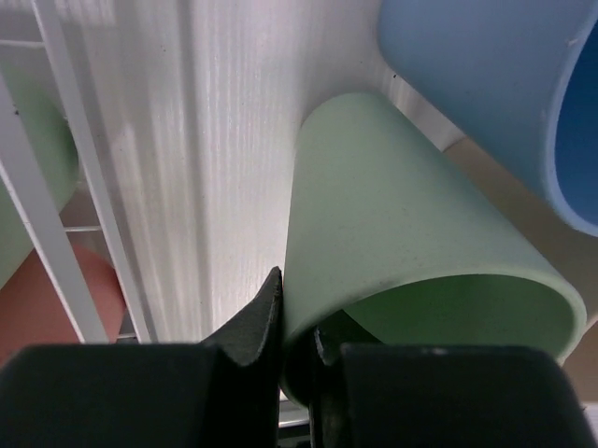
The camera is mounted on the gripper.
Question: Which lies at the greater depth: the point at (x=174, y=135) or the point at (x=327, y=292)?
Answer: point at (x=174, y=135)

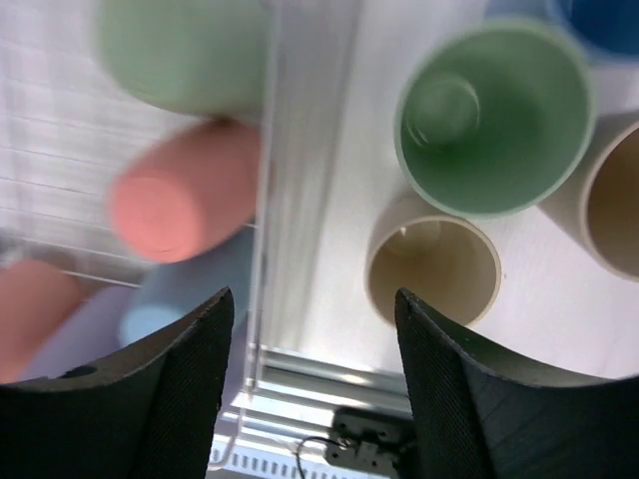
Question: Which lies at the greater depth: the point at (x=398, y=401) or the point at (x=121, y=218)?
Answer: point at (x=398, y=401)

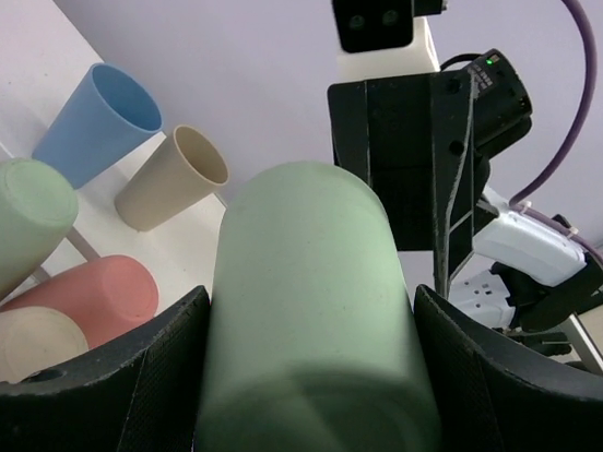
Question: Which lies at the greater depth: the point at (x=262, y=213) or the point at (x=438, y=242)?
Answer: point at (x=438, y=242)

